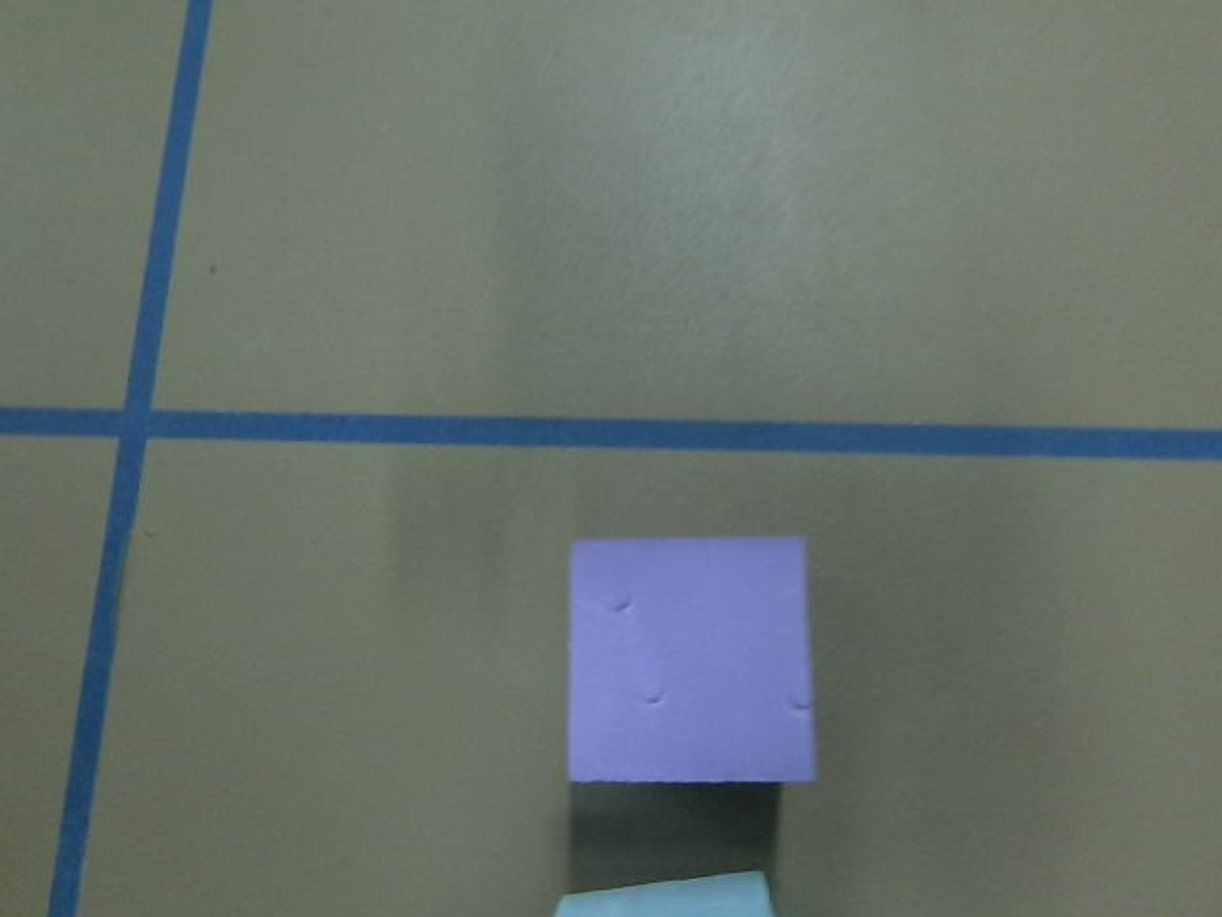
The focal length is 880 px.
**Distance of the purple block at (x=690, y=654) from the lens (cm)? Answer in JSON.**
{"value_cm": 22.6}

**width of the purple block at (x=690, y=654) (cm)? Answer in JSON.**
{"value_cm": 6.0}

